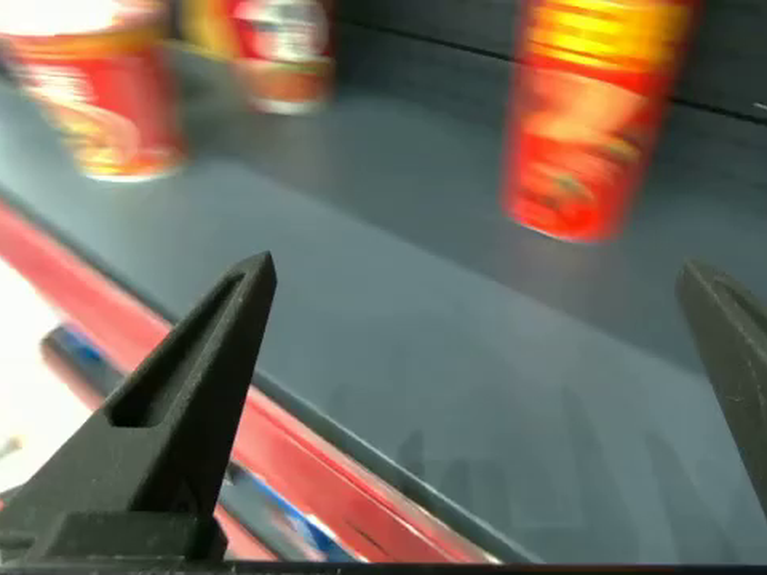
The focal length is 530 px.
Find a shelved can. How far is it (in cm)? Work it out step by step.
Location: (282, 26)
Opposite edges: (237, 56), (333, 56)
Apparent span = 333 - 237 = 96 px
Actual span ≈ 8.0 cm
Depth = focal length * actual span / apparent span = 530 * 8.0 / 96 = 44.2 cm
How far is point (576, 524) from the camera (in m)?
0.220
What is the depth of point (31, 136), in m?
0.439
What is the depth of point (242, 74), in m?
0.520
